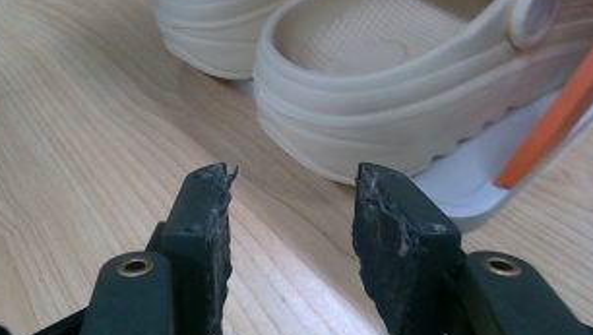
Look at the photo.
[request] How far is the spot at pixel x=543, y=99 to the spot at pixel x=303, y=134, in centimetres?
[reply] 12.4
[request] How far is the spot at pixel x=78, y=221 to the spot at pixel x=2, y=299, in centimetres?
[reply] 4.6
[request] How far is the spot at pixel x=456, y=39 to the spot at pixel x=299, y=295, in centimetres?
[reply] 11.2
[request] Of the spot at pixel x=456, y=39 and the spot at pixel x=543, y=99, which is a longer way from the camera?
[reply] spot at pixel x=543, y=99
